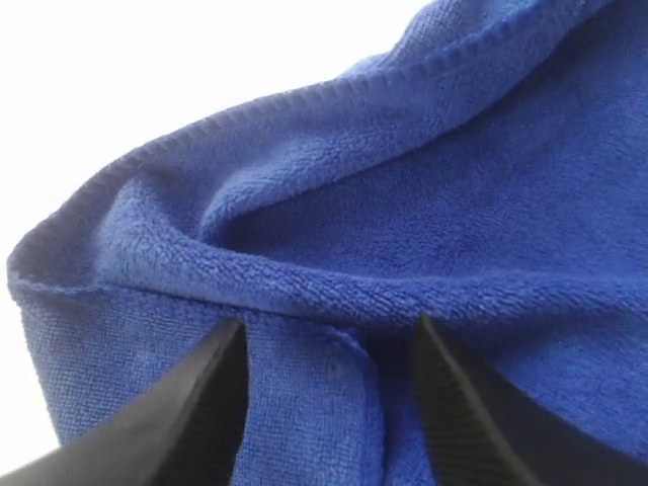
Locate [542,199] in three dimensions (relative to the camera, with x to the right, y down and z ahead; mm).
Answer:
(66, -6, 150)

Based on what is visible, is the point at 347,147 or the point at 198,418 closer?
the point at 198,418

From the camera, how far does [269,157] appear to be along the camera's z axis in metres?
0.15

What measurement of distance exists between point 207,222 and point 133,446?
0.09 metres

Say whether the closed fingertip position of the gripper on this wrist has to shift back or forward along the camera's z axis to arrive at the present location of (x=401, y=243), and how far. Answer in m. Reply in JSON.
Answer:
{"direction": "forward", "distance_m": 0.028}

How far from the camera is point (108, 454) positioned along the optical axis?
6.6 centimetres

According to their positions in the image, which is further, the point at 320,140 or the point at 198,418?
the point at 320,140

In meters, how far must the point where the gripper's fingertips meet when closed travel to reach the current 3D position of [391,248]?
0.04

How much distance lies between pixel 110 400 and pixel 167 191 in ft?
0.20

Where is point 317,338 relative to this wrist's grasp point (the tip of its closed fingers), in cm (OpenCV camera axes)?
(-0.3, 0.0, 1.7)

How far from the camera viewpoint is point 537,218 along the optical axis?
149mm

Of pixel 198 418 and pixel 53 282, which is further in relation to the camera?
pixel 53 282

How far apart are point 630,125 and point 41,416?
0.674 feet

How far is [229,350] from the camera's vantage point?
10.9 cm

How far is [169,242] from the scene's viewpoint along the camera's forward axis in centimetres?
13.7

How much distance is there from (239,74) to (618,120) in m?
0.13

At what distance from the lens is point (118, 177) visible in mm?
153

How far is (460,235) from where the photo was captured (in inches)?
5.83

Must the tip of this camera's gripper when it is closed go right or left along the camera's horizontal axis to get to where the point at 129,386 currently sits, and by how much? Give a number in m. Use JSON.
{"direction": "left", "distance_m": 0.054}

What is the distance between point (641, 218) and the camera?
5.63 inches

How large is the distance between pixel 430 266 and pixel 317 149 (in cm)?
4.8

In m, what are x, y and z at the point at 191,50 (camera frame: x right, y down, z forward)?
(-0.051, -0.066, 0.195)

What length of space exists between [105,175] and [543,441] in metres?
0.13

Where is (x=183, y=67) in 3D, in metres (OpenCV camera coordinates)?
(-0.054, -0.059, 0.194)

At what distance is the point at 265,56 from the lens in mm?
188
